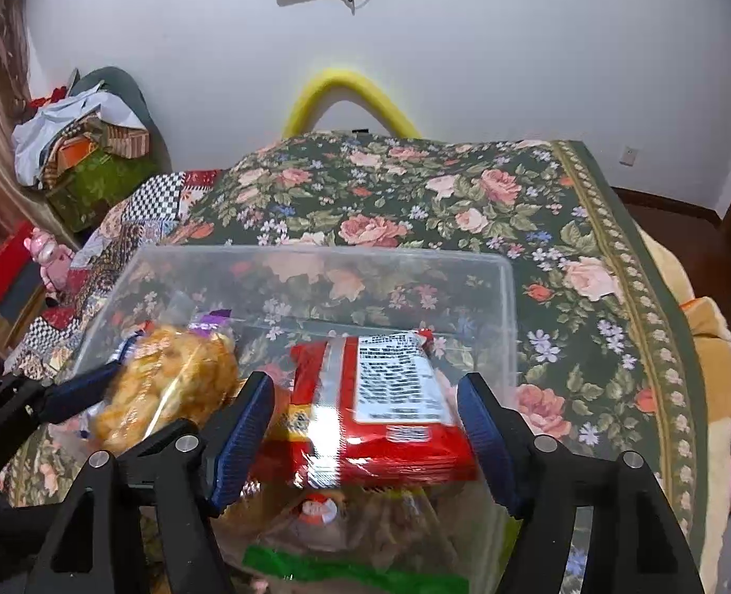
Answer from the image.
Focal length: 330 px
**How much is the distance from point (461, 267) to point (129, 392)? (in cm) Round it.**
~17 cm

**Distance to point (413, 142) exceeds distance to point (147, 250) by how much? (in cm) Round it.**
~34 cm

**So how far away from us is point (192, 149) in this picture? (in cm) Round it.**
~128 cm

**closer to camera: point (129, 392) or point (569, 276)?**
point (129, 392)

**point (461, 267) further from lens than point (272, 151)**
no

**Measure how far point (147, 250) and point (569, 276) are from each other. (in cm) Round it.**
~34 cm

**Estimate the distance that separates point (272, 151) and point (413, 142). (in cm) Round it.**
~25 cm

